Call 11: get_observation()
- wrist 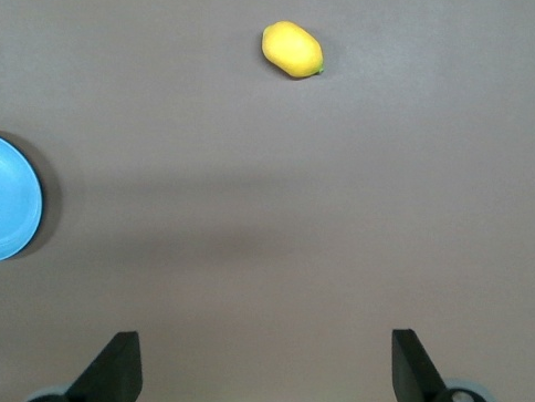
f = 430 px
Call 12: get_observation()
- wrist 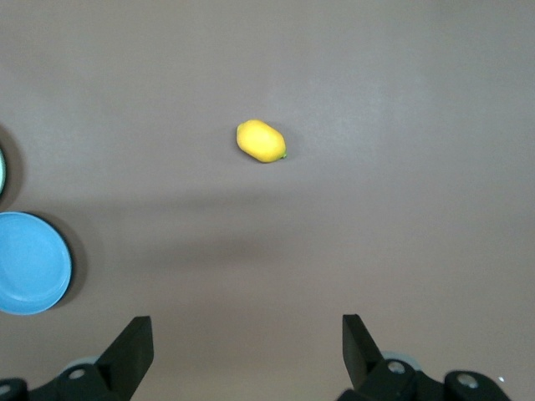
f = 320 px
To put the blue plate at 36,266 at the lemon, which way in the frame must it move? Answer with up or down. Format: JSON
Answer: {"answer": "up"}
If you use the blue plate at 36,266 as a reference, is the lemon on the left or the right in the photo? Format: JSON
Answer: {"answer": "right"}
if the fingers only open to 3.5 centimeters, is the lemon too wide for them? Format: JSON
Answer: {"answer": true}
